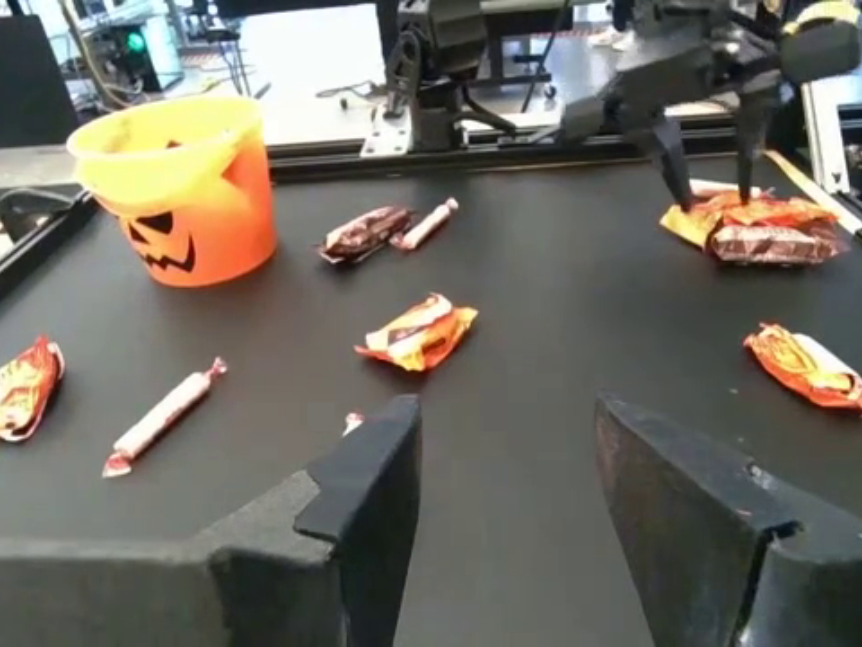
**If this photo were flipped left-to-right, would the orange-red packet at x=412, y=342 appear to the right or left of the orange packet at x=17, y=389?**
left

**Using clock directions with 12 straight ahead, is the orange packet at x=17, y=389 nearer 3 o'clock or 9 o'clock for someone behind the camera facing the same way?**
9 o'clock

